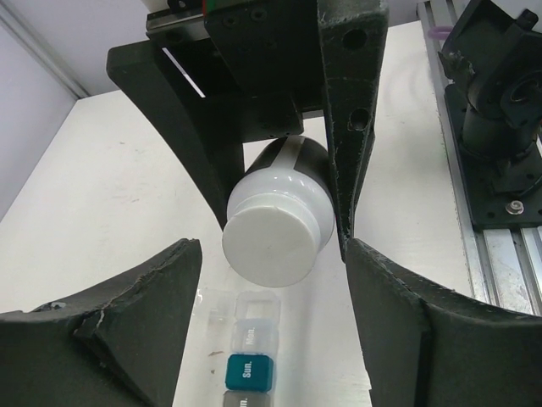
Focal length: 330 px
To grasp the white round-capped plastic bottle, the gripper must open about 4.8 centimetres.
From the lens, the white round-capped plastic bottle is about 13.0 centimetres away.
